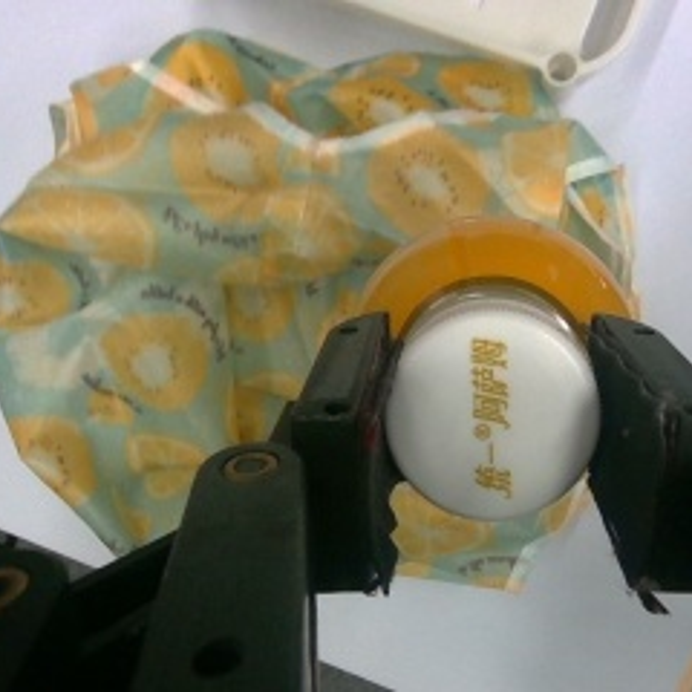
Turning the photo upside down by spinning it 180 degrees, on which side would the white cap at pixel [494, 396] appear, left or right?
left
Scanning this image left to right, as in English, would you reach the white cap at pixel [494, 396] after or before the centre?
after
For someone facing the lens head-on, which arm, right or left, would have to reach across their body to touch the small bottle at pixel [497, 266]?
right
